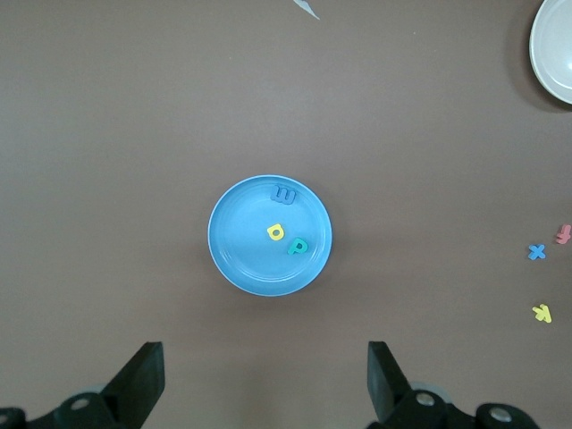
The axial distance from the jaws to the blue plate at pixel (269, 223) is 0.41 m.
